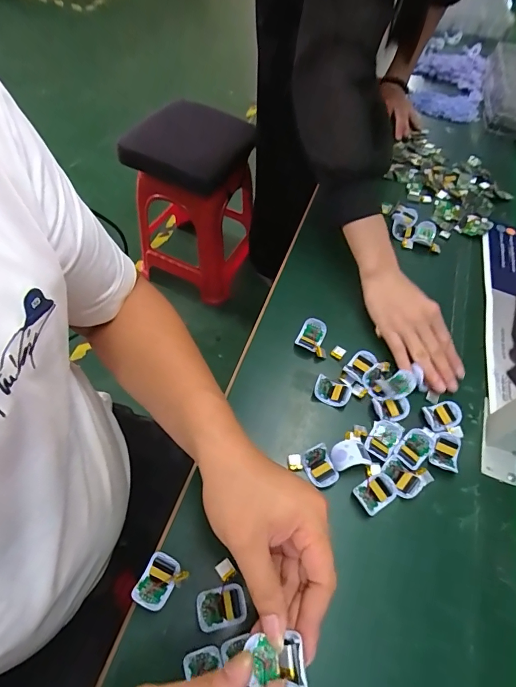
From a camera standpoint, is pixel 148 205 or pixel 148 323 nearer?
pixel 148 323

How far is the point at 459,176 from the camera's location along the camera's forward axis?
0.729 meters

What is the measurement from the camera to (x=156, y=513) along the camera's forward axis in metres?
0.509

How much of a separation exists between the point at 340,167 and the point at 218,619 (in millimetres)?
497

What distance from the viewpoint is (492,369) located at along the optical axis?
0.506 meters

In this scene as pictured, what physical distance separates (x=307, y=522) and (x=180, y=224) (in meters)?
1.586

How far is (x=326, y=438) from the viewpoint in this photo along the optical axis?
44.7 centimetres

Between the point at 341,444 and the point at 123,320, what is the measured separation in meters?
0.265

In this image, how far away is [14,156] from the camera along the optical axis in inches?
9.24

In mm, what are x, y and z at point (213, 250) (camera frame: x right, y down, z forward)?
(-151, -312, 1333)

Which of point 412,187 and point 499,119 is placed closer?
point 412,187

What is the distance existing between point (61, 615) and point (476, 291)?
25.33 inches

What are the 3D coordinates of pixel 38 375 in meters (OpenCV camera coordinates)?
(-0.144, 0.021, 0.260)

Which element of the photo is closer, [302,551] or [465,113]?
[302,551]

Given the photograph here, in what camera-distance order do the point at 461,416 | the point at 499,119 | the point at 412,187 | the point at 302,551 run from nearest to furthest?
the point at 302,551 → the point at 461,416 → the point at 412,187 → the point at 499,119

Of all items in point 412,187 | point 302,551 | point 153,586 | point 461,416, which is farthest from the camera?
point 412,187

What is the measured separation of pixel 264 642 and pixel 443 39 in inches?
54.38

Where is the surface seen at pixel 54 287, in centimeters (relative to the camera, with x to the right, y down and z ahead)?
(-14.2, -3.9, 27.7)

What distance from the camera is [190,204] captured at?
1191mm

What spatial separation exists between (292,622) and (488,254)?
1.958 feet

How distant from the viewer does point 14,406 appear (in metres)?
0.243

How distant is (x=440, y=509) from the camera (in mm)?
417

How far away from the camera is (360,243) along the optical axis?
1.669ft
